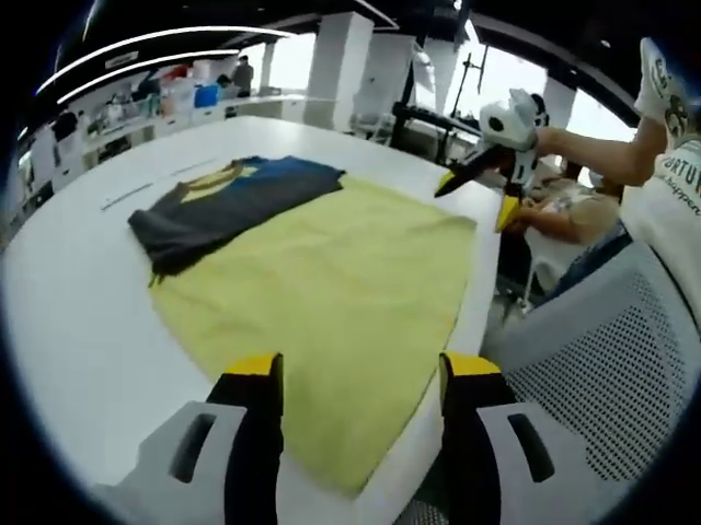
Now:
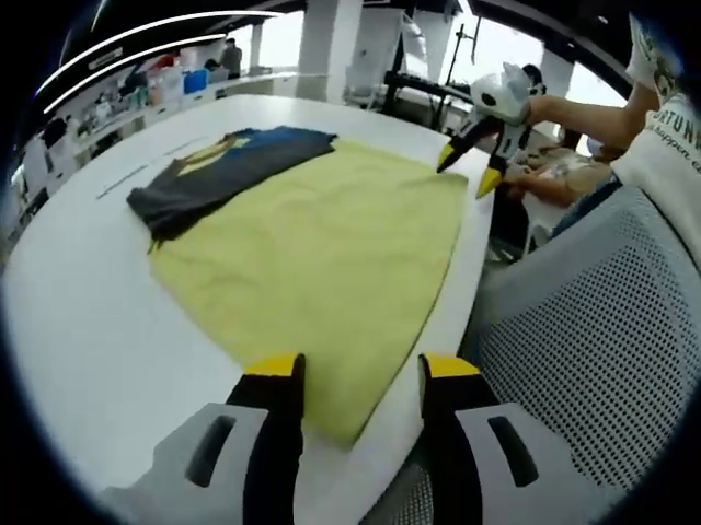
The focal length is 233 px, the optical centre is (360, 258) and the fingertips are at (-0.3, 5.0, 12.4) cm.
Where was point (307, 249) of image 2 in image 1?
[315, 300]
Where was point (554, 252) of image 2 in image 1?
[562, 308]
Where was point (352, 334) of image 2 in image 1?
[359, 390]
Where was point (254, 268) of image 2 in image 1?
[260, 312]
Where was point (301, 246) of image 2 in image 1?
[309, 297]
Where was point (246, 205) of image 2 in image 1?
[252, 245]
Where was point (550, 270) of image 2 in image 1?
[556, 327]
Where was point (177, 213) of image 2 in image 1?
[180, 249]
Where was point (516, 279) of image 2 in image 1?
[522, 334]
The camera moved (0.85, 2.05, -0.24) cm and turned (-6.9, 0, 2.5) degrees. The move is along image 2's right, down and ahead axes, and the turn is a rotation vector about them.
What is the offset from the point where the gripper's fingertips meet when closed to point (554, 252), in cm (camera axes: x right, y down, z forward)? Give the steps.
In image 1: (562, 308)
Lens distortion: too large to triangulate
Depth ≈ 13.9 cm
Right of the camera ≈ 15.6 cm
Down from the camera ≈ -0.5 cm
Offset = (right, down, depth) - fingertips = (15.6, -0.5, 13.9) - (-0.3, 5.0, 12.4) = (15.9, -5.5, 1.5) cm
Would the fingertips close on that exact spot? no
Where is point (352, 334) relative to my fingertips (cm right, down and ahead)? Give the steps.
In image 1: (359, 390)
Lens distortion: too large to triangulate
Depth ≈ 14.4 cm
Right of the camera ≈ -0.6 cm
Down from the camera ≈ 4.9 cm
Offset = (right, down, depth) - fingertips = (-0.6, 4.9, 14.4) - (-0.3, 5.0, 12.4) = (-0.3, -0.1, 2.0) cm
Would the fingertips close on that exact spot? no
